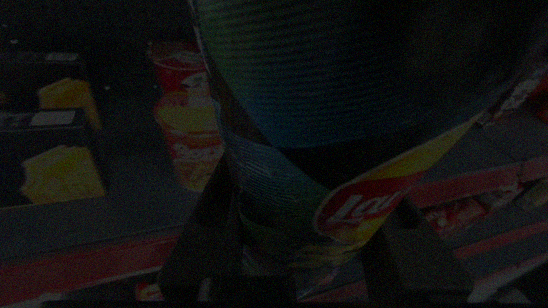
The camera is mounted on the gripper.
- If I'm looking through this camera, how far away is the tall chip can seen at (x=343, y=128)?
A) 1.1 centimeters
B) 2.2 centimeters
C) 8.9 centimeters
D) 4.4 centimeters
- D
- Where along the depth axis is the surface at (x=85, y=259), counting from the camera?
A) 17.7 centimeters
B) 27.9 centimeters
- B
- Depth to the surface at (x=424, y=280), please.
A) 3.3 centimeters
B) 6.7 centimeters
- B
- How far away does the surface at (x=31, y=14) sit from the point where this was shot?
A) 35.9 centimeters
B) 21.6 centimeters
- A
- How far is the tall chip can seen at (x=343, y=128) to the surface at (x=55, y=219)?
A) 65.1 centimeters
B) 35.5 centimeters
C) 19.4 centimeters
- B
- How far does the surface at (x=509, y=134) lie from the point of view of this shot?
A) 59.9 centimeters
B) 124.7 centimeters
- A
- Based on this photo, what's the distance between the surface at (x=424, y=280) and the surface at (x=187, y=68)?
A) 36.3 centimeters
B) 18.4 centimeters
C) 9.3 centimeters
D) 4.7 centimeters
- A
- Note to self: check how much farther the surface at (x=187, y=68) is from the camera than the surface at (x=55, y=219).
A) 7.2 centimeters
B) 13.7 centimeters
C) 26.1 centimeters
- A
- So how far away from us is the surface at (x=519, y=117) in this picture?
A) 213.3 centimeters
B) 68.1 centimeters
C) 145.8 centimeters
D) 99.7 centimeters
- B
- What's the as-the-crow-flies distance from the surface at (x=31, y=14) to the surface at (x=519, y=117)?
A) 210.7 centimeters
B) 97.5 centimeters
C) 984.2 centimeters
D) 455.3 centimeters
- B
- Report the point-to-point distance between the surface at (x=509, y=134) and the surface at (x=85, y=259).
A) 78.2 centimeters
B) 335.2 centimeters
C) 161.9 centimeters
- A
